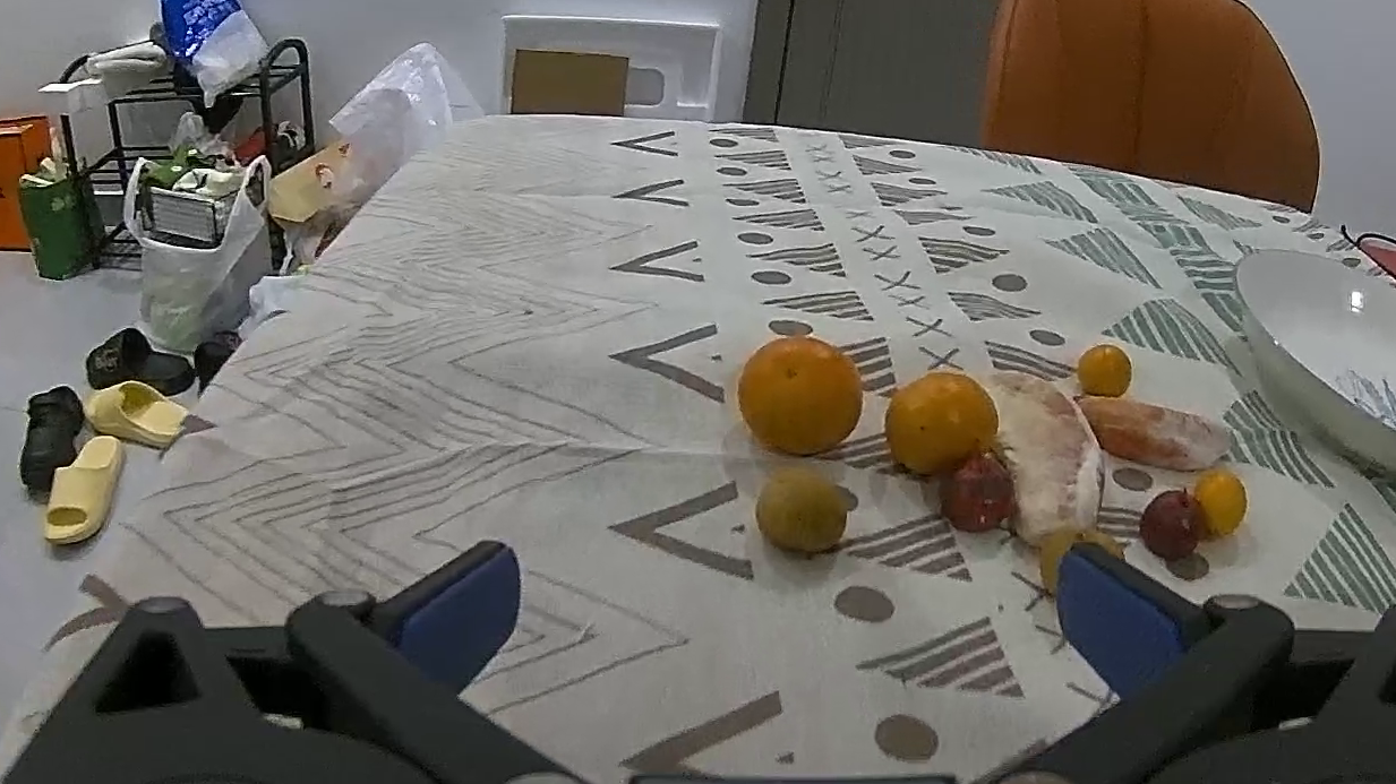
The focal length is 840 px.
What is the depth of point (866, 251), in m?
0.43
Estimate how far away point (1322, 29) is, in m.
1.15
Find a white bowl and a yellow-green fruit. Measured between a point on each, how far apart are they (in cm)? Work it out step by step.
White bowl: pixel (1351, 353), depth ≈ 42.0 cm
Yellow-green fruit: pixel (797, 506), depth ≈ 25.1 cm
Gap in the image plane ≈ 33.3 cm
Depth gap = 42.0 - 25.1 = 16.9 cm
Distance = √(gap in the image plane² + depth gap²) = √(33.3² + 16.9²) = 37.3 cm
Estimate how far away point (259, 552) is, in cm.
21.4
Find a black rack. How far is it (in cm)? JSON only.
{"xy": [288, 62], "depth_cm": 151.5}
